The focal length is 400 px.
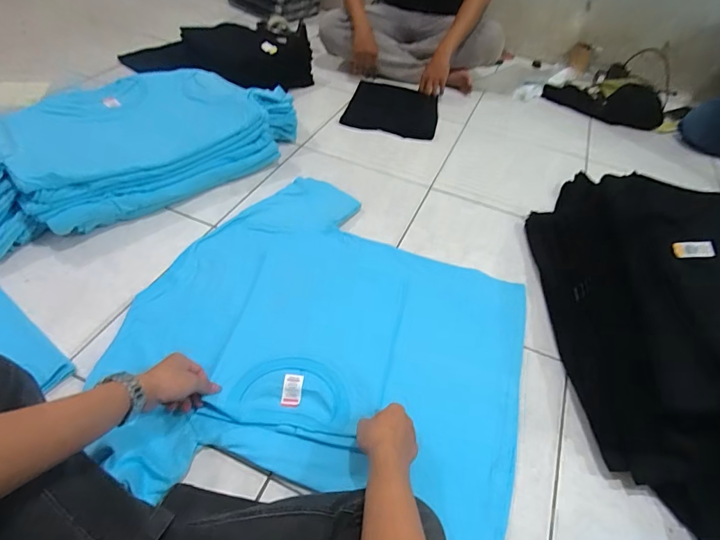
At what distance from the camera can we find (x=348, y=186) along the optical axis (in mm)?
1086

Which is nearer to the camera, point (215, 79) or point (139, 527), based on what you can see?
point (139, 527)

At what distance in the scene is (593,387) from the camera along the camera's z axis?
2.305 feet

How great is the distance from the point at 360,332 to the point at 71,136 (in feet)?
2.49

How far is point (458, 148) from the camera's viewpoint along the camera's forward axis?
1.21 m

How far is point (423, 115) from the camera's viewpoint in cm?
131.8

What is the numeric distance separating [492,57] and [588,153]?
1.561 feet

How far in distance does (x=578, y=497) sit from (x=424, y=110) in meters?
1.15

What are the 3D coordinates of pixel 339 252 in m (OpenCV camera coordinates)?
(-0.044, -0.038, 0.900)

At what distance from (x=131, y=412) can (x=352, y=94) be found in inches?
46.99

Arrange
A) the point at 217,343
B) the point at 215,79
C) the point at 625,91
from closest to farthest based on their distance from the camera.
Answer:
the point at 217,343 → the point at 215,79 → the point at 625,91

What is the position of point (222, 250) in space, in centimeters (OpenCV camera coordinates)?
(-29.0, -4.2, 86.3)

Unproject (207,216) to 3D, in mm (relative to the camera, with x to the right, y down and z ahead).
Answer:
(-352, -125, 947)

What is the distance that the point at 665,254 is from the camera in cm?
69.0

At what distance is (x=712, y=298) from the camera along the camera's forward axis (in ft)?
2.09

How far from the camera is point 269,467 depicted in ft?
1.94

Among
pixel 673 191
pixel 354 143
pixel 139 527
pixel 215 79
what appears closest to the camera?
pixel 139 527

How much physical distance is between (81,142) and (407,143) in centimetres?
81.2

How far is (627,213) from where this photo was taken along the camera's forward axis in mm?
833

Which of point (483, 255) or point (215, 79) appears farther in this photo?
point (215, 79)

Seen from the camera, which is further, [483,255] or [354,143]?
[354,143]

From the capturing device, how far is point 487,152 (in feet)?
4.00

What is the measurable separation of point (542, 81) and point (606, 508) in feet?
4.56
